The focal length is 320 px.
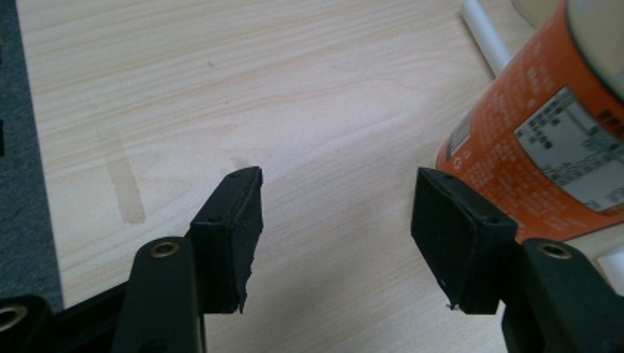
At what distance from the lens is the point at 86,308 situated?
62 millimetres

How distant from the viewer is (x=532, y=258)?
65 mm

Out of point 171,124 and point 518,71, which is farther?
point 171,124

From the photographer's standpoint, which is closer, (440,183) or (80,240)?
(440,183)

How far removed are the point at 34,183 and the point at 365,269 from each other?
100.0cm

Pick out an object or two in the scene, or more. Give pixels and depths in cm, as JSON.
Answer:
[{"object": "orange label", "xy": [543, 138], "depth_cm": 7.5}, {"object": "white straw", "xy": [486, 40], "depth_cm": 19.4}]

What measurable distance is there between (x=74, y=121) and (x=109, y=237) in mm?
67

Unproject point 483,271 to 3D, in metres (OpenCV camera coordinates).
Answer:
(0.039, 0.022, 0.073)

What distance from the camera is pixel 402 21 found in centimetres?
20.5

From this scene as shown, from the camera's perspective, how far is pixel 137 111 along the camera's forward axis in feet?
0.539

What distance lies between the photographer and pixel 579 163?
7.0 cm

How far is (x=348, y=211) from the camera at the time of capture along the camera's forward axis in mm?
147

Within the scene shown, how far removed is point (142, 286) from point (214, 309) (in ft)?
0.075

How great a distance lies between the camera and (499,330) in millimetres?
128

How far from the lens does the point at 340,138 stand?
16.3 centimetres

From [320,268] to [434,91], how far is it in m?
0.118

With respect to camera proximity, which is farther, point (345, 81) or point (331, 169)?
point (345, 81)

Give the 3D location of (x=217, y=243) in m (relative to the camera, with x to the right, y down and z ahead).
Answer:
(-0.022, 0.015, 0.073)
